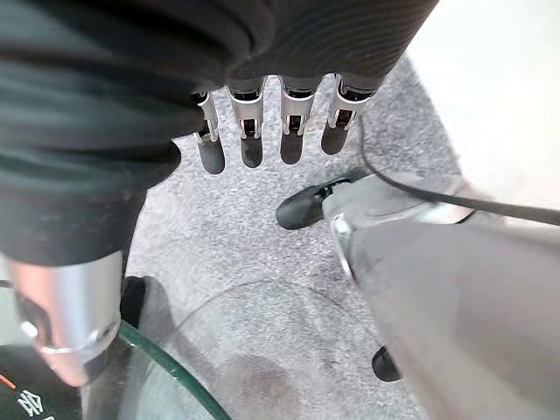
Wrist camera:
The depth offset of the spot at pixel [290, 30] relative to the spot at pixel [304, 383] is -57 cm.
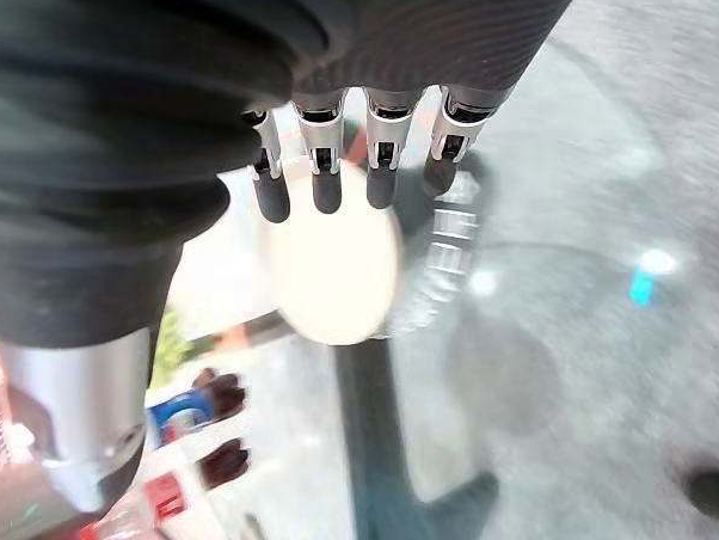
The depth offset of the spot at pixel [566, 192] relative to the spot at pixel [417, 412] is -22 cm.
